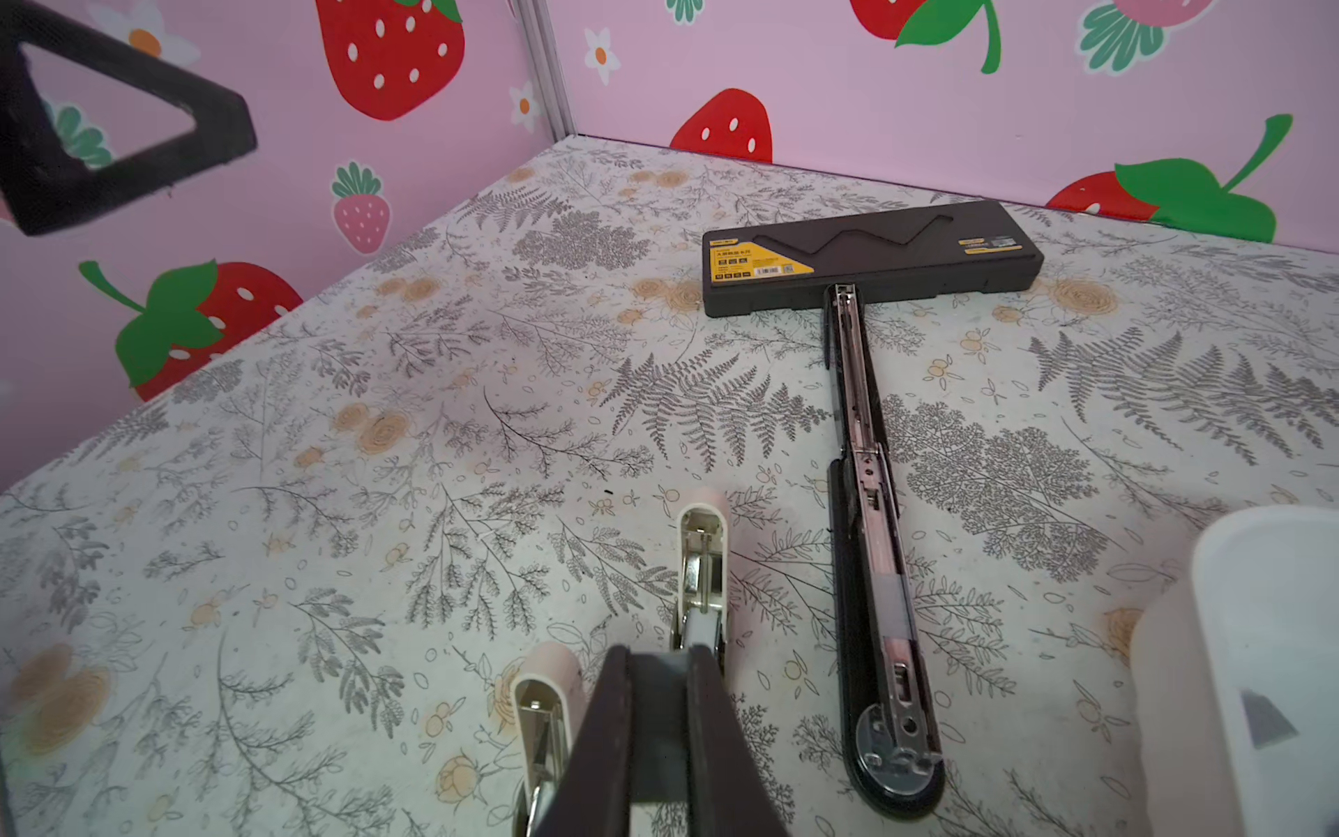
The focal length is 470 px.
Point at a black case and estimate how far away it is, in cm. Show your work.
Location: (955, 248)
Opposite edges: (703, 272), (1032, 242)
Size in the image = √((1032 - 703)² + (272 - 242)²) = 330 px
Actual size ≈ 24.6 cm
Distance from the camera = focal length × actual size / size in the image = 470 × 24.6 / 330 = 35.0 cm
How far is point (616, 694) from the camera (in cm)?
7.8
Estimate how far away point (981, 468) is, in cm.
26.8
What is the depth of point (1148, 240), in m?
0.372
